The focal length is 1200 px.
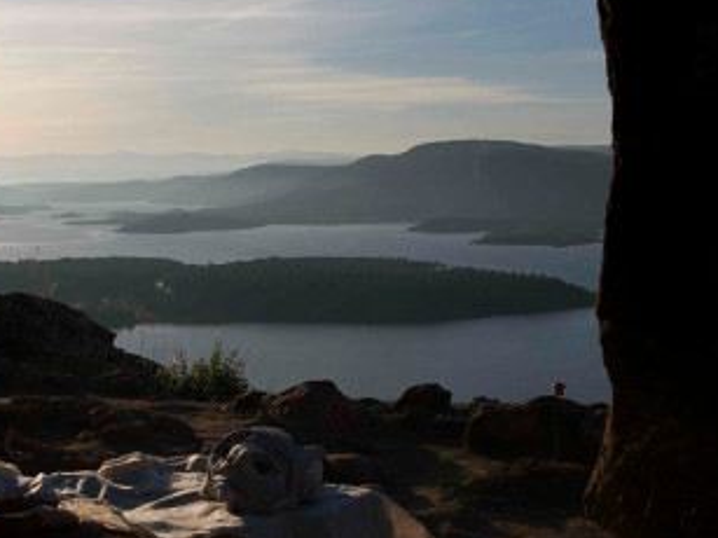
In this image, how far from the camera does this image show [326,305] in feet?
103

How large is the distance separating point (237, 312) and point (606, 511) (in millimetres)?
27927

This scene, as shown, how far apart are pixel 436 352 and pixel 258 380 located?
34.3 ft

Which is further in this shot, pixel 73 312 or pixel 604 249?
pixel 73 312

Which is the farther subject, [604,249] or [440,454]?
[440,454]

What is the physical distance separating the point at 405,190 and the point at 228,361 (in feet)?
197

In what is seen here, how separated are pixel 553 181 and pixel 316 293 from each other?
34.3 meters

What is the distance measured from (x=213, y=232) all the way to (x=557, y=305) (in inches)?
1564

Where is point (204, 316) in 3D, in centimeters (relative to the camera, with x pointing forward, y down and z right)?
(3119, 127, -406)

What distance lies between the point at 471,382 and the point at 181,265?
1849 centimetres

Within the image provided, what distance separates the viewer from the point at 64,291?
111ft

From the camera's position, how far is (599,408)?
34.4ft

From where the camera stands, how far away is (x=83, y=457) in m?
8.44

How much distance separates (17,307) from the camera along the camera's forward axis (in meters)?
14.8

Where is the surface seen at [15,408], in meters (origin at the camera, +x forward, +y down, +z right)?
(9.56, 1.14, -2.82)

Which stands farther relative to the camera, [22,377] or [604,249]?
[22,377]

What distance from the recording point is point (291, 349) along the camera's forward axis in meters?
25.1

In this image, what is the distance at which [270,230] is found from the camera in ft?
236

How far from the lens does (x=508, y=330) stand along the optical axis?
28.6 m

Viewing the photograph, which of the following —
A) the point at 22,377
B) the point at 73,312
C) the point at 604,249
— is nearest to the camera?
the point at 604,249

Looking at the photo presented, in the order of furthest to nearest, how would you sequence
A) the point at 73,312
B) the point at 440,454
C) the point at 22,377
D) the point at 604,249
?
the point at 73,312
the point at 22,377
the point at 440,454
the point at 604,249

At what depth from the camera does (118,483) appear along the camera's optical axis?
742 centimetres

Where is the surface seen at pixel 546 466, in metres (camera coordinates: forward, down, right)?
(9.30, 1.52, 1.42)
